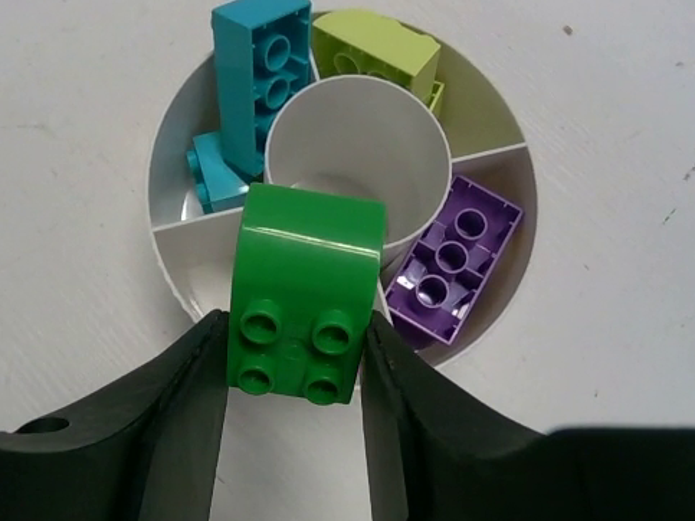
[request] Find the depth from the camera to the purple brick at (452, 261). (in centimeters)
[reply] 22.8cm or so.
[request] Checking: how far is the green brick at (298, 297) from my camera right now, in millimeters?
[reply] 136mm, roughly.
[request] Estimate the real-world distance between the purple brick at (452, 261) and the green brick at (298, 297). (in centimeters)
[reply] Around 10.7cm, point to point.
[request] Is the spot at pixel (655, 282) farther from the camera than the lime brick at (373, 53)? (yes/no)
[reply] Yes.
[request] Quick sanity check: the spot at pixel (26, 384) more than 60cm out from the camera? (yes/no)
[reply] No.
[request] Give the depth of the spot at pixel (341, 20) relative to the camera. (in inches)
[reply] Around 8.5in.
